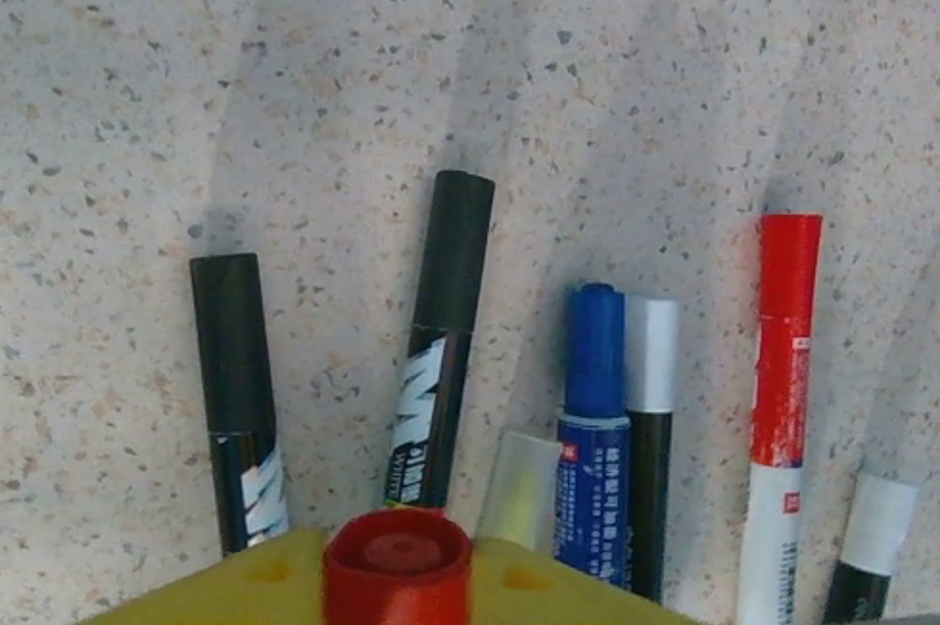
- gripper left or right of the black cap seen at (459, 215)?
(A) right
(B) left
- B
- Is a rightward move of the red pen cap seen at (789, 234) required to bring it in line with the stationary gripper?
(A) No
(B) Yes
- A
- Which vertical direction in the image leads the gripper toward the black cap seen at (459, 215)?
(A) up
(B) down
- A
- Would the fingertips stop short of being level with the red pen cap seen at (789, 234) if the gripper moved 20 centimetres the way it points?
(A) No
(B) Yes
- A
